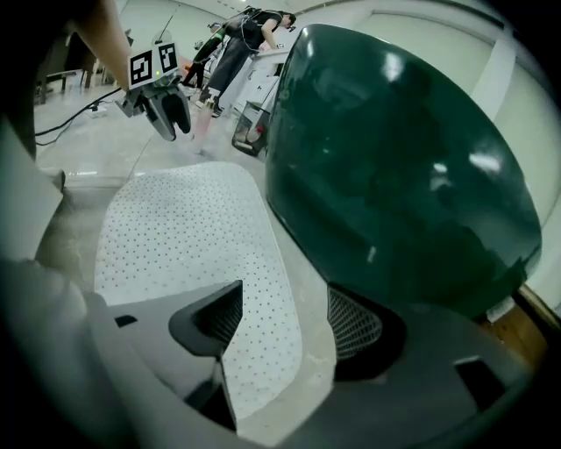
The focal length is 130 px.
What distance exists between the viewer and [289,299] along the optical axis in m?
0.284

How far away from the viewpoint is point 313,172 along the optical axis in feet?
1.109

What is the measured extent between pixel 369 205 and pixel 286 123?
1.098 ft

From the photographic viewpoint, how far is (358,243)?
294 mm

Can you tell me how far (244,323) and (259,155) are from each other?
91.5cm

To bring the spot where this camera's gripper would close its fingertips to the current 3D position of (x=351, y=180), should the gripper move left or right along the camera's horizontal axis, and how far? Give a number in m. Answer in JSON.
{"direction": "right", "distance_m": 0.162}

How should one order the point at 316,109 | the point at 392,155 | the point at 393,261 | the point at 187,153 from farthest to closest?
the point at 187,153
the point at 316,109
the point at 393,261
the point at 392,155

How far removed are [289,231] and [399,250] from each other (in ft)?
1.051

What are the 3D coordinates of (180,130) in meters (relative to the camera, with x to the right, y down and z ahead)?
(-0.546, -0.479, 0.519)

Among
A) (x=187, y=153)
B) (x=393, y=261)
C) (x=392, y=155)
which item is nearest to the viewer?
(x=392, y=155)

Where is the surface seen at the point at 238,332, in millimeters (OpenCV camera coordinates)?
(-75, 193, 181)

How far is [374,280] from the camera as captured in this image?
0.280 meters

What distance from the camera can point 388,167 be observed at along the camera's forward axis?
0.214 metres

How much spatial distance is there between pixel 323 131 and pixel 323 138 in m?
0.018

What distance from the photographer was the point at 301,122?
1.052ft

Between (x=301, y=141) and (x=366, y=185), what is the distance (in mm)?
210

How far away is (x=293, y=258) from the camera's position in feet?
1.265

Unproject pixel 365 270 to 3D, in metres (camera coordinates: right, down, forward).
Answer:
(0.211, 0.128, 0.293)

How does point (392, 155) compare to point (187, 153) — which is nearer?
point (392, 155)

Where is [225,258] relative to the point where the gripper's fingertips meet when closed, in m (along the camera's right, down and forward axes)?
(-0.113, 0.027, 0.154)

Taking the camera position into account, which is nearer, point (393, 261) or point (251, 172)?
point (393, 261)

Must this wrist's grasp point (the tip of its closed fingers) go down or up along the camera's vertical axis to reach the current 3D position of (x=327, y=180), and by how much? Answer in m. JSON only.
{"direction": "up", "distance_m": 0.153}

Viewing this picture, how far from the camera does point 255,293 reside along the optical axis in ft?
0.825

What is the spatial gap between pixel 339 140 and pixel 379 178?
124mm

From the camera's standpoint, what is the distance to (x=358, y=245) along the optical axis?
0.295m

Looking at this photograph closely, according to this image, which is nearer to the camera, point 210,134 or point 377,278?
point 377,278

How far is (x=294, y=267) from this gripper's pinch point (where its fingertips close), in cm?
26.9
